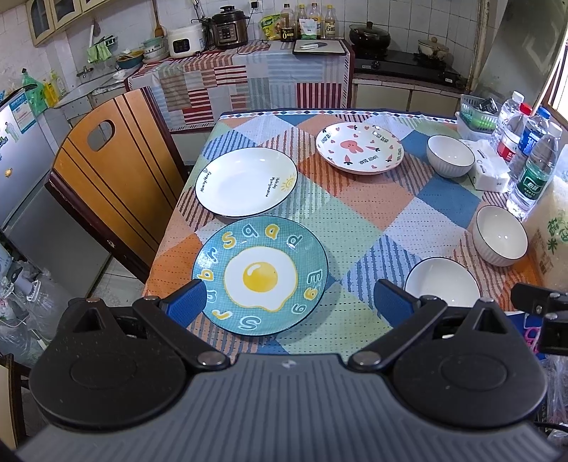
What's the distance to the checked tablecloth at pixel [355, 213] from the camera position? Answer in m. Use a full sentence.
In camera coordinates, the checked tablecloth at pixel [355, 213] has a depth of 0.467 metres.

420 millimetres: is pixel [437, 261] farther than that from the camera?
no

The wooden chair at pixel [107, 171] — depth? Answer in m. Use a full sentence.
Relative to the camera, the wooden chair at pixel [107, 171] sits at a depth of 0.516 metres.

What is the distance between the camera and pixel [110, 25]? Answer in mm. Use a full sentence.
Seen from the camera, pixel [110, 25] lies at a depth of 1239 millimetres.

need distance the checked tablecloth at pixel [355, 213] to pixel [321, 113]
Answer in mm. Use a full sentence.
The checked tablecloth at pixel [355, 213] and pixel [321, 113] sit about 385 millimetres from each other.

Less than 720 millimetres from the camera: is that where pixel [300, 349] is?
yes

